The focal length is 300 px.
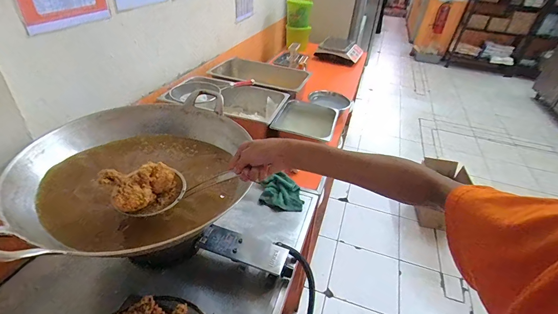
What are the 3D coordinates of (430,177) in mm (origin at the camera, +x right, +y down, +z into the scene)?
(246, 34, 484)

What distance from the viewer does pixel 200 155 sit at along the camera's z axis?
0.863 meters

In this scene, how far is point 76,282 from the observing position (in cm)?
77.4

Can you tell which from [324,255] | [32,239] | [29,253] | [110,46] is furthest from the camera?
[324,255]

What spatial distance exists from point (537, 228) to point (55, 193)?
0.860 meters

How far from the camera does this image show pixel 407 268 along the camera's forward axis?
1.844 metres

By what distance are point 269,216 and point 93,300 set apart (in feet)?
1.723

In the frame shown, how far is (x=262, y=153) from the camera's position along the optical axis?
511mm

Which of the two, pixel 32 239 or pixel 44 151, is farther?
pixel 44 151

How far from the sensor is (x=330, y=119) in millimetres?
1501

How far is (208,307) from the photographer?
771 millimetres

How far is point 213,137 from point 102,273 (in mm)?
470

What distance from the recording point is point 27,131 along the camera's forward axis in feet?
2.559

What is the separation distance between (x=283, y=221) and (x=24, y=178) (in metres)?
0.688

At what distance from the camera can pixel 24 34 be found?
78.5cm

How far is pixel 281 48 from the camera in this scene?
2.574 metres

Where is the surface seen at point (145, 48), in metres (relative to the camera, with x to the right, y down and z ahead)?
(-0.552, -0.449, 1.231)

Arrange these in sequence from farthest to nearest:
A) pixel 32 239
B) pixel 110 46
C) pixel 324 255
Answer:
1. pixel 324 255
2. pixel 110 46
3. pixel 32 239

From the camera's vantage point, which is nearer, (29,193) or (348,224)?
(29,193)

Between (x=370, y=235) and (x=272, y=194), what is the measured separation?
3.675 ft

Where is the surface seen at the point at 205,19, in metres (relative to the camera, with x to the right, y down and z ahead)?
(-0.397, -0.740, 1.601)

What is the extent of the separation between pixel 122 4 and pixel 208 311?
3.458ft

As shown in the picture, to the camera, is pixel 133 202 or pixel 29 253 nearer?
pixel 29 253
